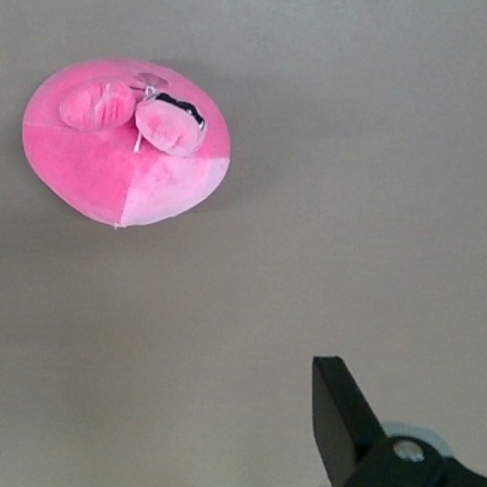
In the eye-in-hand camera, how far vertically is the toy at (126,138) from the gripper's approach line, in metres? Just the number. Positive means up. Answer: +0.042
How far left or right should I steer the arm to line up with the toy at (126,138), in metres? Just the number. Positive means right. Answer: -0.030
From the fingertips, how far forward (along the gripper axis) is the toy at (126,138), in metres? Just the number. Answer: 0.298
